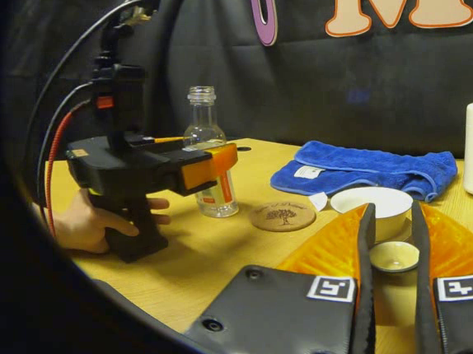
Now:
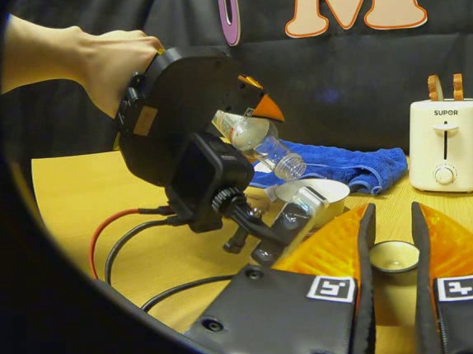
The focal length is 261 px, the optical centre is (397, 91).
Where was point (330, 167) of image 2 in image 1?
[380, 173]
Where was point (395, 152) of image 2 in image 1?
[445, 156]
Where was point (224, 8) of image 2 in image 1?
[258, 7]
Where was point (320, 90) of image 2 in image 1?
[364, 91]
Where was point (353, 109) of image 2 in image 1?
[399, 111]
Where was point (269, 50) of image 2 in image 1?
[307, 50]
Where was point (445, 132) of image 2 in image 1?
out of view
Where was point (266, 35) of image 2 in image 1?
[305, 35]
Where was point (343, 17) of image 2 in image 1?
[386, 16]
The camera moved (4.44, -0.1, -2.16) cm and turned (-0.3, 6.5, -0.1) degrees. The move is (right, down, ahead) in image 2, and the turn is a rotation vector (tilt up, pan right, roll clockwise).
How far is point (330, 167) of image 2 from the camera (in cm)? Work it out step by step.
Same point in image 1: (380, 173)
Lens distortion: too large to triangulate
Estimated depth ~ 46.1 cm
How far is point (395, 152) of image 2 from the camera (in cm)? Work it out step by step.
Same point in image 1: (445, 156)
Lens distortion: too large to triangulate
Estimated depth ~ 54.7 cm
